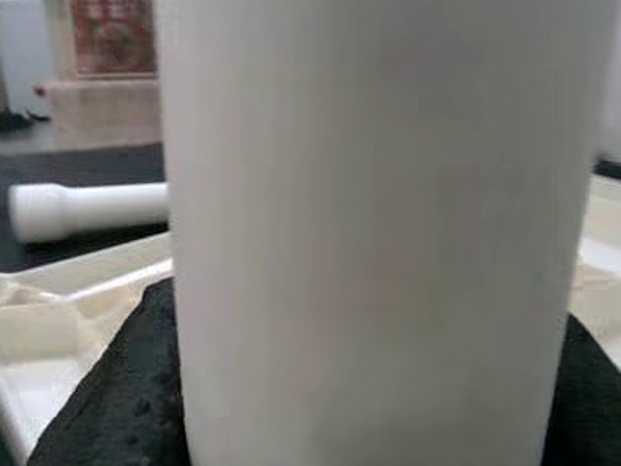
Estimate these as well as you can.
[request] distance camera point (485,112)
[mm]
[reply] I'd say 57mm.
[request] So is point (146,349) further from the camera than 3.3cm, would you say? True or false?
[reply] true
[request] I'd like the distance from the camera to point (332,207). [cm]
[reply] 5.6cm from the camera.
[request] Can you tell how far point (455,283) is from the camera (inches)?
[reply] 2.2in.
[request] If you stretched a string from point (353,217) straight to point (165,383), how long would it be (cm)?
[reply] 2.5cm
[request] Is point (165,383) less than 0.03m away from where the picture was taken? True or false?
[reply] false
